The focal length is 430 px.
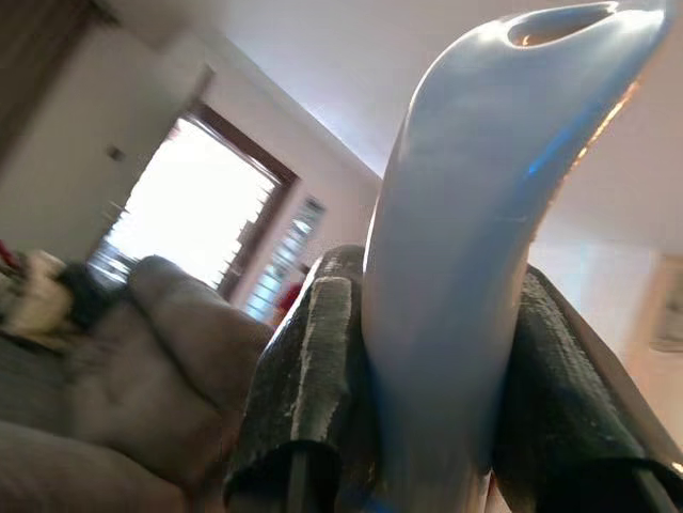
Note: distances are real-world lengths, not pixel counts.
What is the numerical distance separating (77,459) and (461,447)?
3.424 ft

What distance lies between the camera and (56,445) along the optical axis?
0.874 meters

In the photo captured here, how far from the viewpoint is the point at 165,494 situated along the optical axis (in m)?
0.903

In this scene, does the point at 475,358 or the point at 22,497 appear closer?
the point at 475,358

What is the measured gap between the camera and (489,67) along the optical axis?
0.063 meters

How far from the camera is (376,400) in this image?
64 millimetres

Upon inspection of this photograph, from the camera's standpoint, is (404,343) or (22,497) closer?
(404,343)

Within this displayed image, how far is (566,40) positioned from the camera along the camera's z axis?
6.2cm

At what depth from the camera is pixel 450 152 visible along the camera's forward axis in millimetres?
62

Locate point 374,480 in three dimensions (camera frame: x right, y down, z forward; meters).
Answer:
(0.005, 0.035, 0.066)

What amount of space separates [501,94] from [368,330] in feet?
0.127

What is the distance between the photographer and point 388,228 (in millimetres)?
60

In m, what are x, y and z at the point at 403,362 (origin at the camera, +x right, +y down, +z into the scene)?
(0.009, 0.016, 0.060)

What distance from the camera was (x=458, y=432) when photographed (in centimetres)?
6.3

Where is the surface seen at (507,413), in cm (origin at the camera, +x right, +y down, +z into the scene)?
(2.3, 2.3, 6.1)

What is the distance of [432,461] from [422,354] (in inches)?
0.73

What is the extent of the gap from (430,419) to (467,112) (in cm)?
4.5

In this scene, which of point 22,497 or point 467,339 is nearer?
point 467,339

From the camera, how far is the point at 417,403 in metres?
0.062

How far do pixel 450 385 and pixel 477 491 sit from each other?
0.068ft
